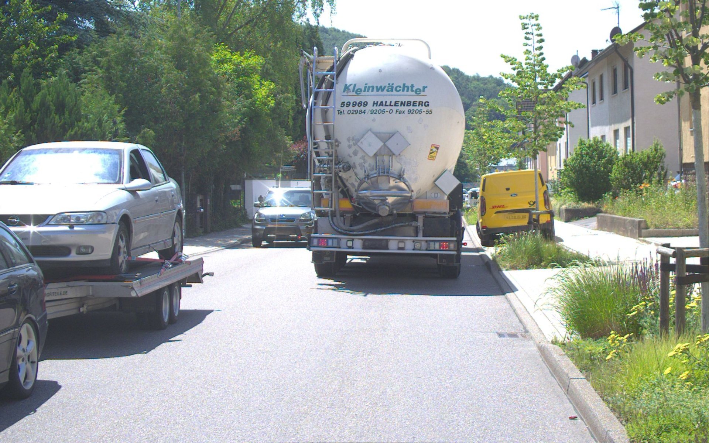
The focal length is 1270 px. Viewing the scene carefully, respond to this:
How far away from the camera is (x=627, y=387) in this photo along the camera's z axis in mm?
8446

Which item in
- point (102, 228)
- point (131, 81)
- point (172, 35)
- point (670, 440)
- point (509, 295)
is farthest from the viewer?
point (172, 35)

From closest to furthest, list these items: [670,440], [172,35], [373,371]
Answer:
[670,440]
[373,371]
[172,35]

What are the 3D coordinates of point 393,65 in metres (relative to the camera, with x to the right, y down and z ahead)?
(0.63, -2.28, 19.25)

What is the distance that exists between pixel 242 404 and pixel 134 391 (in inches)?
37.6

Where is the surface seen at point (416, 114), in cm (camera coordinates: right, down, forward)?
(97, -153, 1906)

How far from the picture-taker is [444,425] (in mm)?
8388

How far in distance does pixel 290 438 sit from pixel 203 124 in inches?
1091

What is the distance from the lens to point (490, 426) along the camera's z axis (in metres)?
8.39

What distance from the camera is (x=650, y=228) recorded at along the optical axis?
31422 millimetres

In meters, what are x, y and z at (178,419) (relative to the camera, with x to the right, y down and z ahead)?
(-1.17, 1.35, 8.53)

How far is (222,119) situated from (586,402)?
2718 centimetres

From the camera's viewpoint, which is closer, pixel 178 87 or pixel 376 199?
pixel 376 199

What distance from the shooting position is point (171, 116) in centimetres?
3496

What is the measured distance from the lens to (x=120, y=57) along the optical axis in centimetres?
3433

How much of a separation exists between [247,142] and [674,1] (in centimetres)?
3217

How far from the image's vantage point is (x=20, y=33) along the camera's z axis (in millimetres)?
35252

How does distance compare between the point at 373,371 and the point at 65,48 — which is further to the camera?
the point at 65,48

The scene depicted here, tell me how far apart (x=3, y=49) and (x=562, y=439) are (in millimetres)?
29748

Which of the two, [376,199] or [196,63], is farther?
[196,63]

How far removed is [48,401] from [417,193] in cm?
1035

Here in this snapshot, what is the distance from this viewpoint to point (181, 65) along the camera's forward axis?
34482mm

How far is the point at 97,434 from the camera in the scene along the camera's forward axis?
7825 mm
